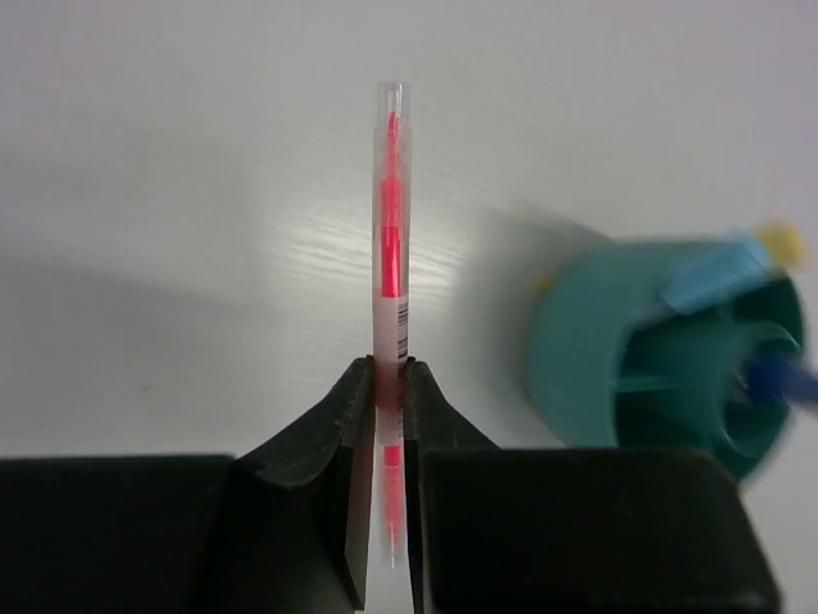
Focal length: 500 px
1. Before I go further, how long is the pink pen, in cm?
roughly 27.7 centimeters
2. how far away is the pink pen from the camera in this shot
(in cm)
roughly 13.6 centimeters
